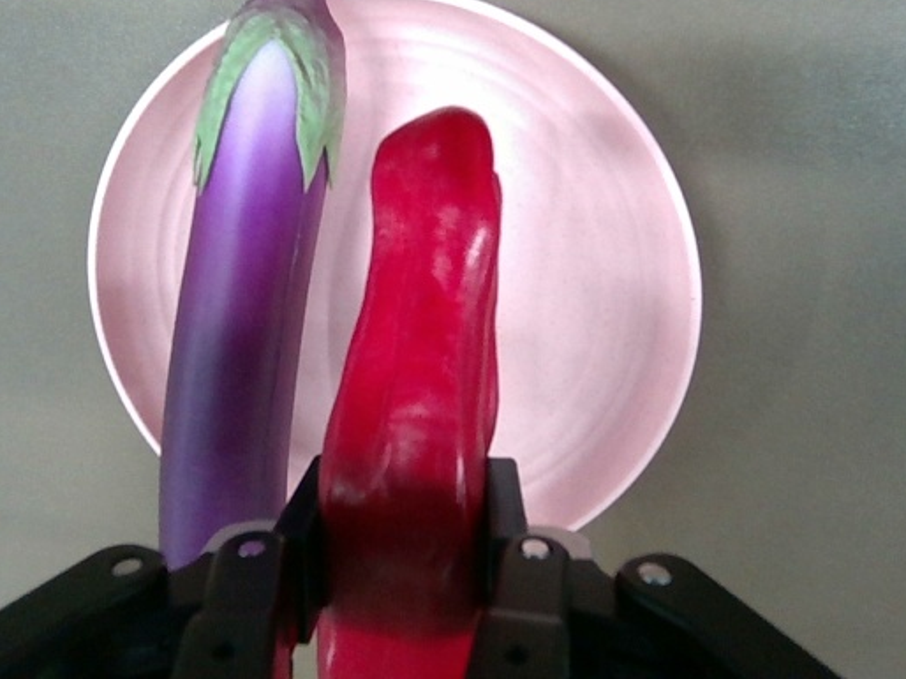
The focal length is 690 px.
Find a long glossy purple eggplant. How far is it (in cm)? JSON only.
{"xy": [267, 133], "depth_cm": 17.7}
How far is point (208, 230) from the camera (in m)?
0.183
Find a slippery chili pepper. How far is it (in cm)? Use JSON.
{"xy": [411, 422], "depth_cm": 12.6}
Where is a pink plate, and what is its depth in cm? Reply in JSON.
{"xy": [600, 265], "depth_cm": 22.6}
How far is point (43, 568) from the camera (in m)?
0.299
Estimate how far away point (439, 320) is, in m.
0.129
